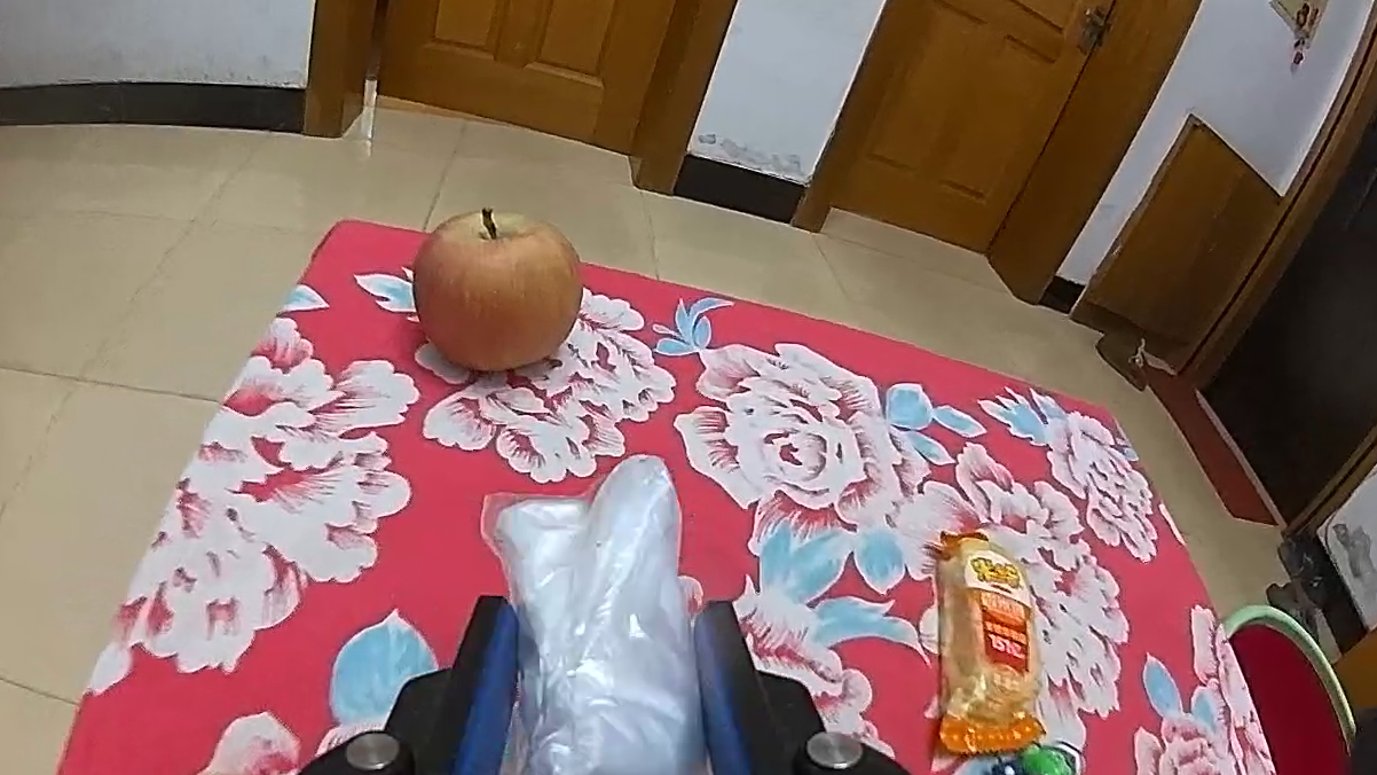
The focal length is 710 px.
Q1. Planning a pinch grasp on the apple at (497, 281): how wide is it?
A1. Roughly 0.066 meters

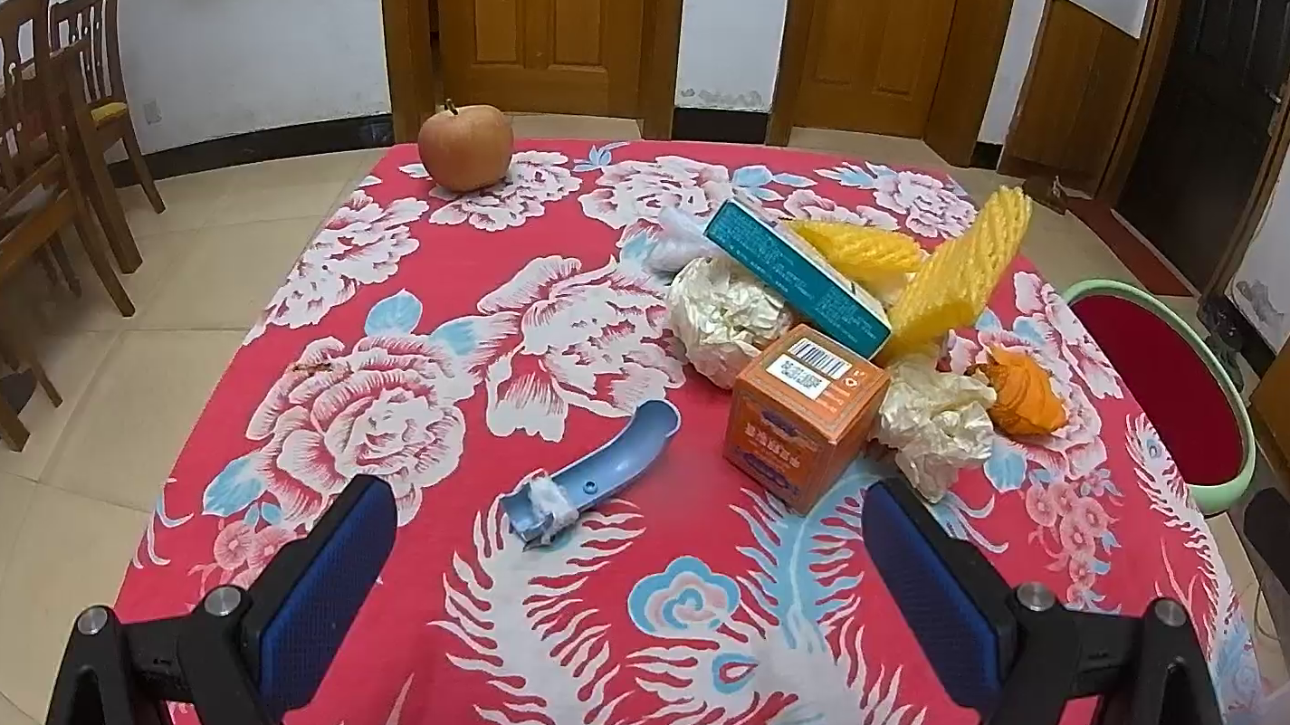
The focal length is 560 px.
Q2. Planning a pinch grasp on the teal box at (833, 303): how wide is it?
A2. Roughly 0.023 meters

